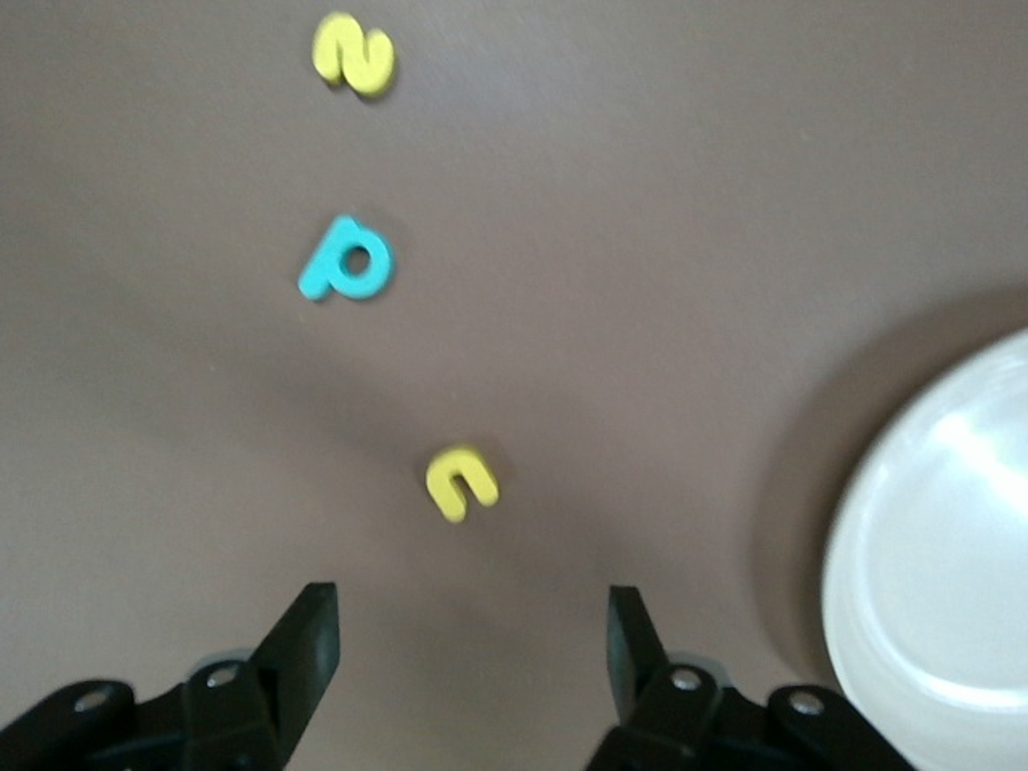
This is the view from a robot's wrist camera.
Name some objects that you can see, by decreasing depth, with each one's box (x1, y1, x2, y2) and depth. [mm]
white plate: [822, 332, 1028, 771]; 248 mm
yellow letter: [426, 445, 500, 524]; 234 mm
blue letter: [297, 215, 394, 300]; 216 mm
yellow letter: [312, 13, 395, 98]; 202 mm

